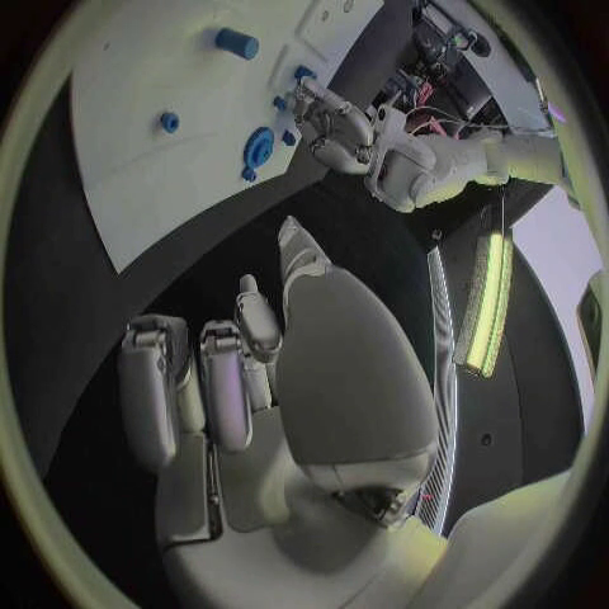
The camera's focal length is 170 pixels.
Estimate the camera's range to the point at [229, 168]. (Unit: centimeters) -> The camera is 22.0 centimeters from the point at [229, 168].
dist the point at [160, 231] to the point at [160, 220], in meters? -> approx 0.017 meters
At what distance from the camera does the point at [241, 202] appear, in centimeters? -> That's 33.2 centimeters.
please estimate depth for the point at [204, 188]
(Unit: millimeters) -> The camera is 206 millimeters from the point at [204, 188].
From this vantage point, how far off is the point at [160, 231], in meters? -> Somewhere near 0.179 meters.
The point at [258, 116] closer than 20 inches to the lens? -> Yes.
